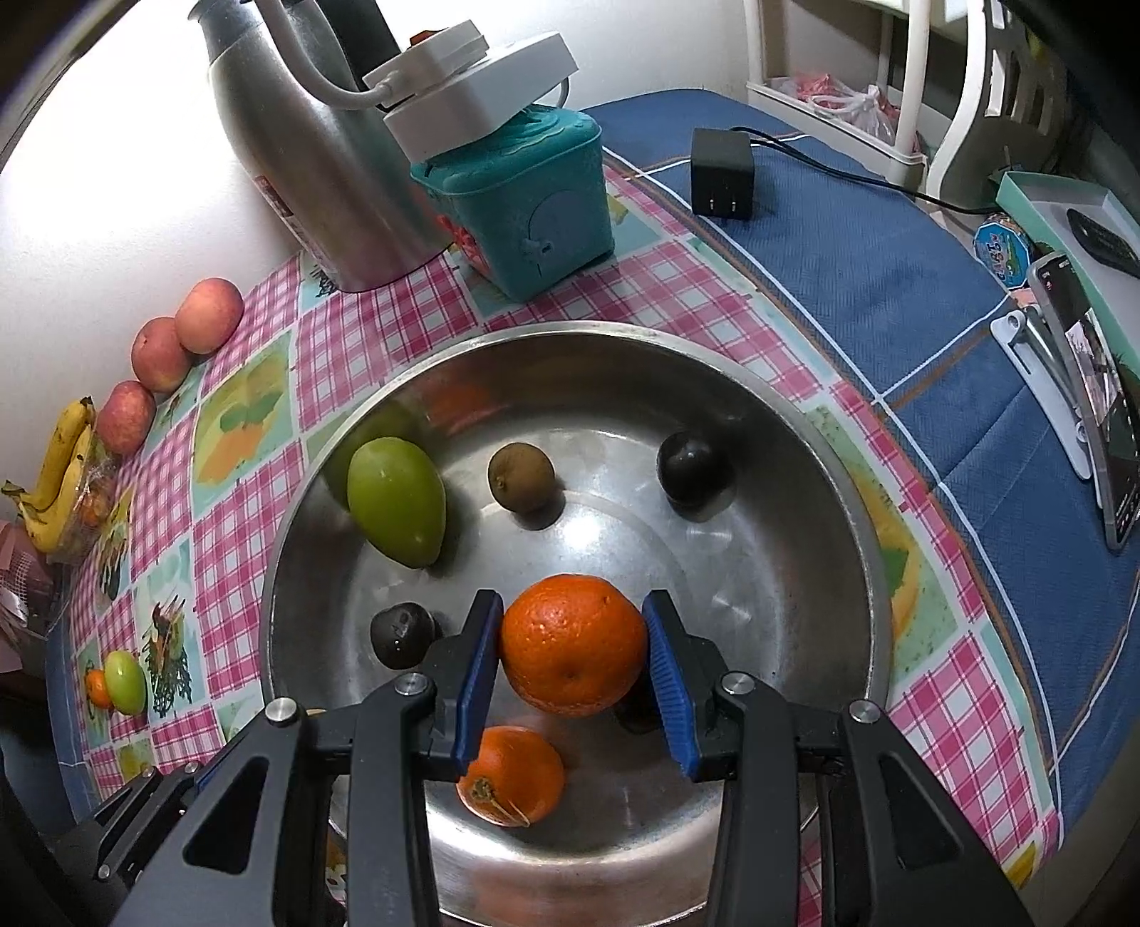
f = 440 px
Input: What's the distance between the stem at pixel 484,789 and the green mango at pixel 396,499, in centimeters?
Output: 10.5 centimeters
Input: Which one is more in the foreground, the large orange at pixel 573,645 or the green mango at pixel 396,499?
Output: The large orange is closer to the camera.
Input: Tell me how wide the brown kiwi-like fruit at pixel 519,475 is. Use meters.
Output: Around 0.028 meters across.
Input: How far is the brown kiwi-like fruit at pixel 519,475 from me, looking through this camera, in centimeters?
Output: Estimated at 15.7 centimeters.
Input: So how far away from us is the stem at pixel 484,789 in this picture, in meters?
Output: Around 0.110 meters.
